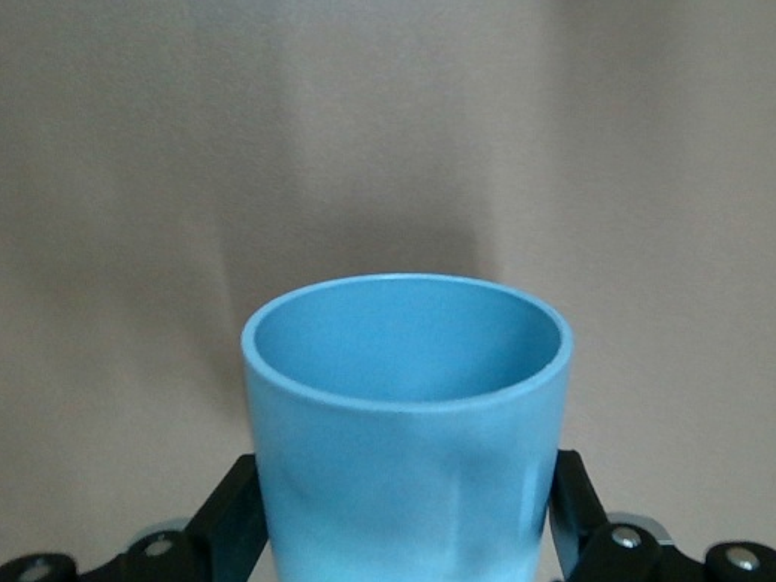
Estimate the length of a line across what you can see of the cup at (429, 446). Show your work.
Real size ≈ 6.9 cm
Opposite edges: (255, 446), (557, 446)
Size in pixels = 557 - 255 = 302 px
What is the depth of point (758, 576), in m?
0.096
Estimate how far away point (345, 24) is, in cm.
18.2
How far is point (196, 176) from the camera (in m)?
0.177
